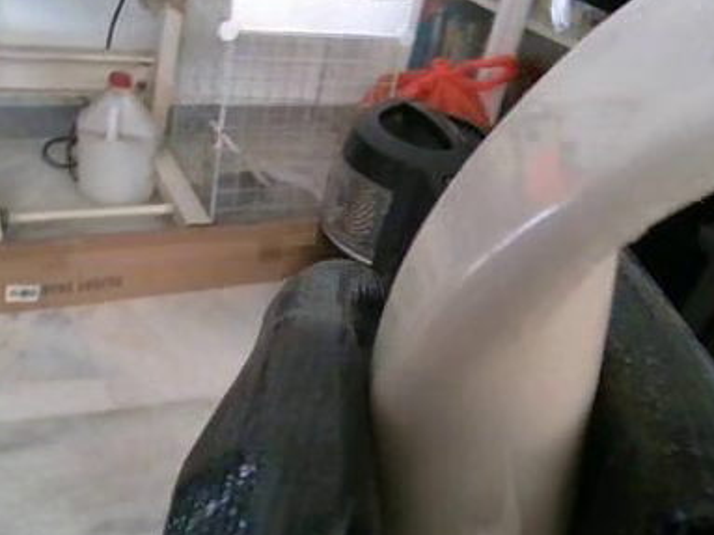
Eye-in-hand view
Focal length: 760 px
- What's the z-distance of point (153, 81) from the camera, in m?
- 1.440 metres
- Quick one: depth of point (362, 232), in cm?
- 103.2 centimetres
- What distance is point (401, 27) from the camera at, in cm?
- 132.2 centimetres
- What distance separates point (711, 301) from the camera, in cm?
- 87.9 centimetres
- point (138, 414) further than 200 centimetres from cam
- no
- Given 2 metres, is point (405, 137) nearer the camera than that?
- yes
